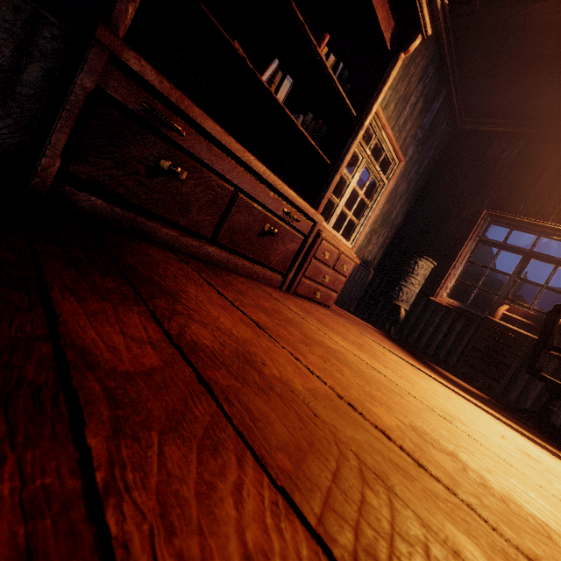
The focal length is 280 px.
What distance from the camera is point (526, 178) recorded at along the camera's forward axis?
426 centimetres

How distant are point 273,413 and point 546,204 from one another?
534cm

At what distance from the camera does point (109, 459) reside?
314mm

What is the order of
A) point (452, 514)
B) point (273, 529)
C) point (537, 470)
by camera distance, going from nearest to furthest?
point (273, 529), point (452, 514), point (537, 470)

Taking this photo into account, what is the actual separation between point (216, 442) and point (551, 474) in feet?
5.63

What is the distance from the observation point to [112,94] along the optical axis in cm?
133

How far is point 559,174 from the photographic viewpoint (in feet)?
13.2

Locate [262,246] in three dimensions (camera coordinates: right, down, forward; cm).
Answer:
(-15, -28, 235)

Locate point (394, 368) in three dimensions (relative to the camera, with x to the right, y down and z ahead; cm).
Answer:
(73, 56, 179)

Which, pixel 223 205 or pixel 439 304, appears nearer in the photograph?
pixel 223 205

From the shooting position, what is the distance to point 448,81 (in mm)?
4176

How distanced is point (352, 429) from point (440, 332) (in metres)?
4.39

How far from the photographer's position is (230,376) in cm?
63

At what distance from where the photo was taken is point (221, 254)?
6.95ft

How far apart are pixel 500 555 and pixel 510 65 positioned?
5.35 meters

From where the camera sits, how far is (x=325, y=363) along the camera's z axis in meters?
1.11

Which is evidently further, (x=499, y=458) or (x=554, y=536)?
(x=499, y=458)

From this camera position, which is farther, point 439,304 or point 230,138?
point 439,304

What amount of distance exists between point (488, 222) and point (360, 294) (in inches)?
89.8

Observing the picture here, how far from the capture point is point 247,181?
201cm

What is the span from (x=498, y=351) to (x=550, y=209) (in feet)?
7.69

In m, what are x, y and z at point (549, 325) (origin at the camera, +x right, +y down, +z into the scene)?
(2.60, 0.44, 2.72)

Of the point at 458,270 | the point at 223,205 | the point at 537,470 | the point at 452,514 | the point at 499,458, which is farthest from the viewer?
the point at 458,270
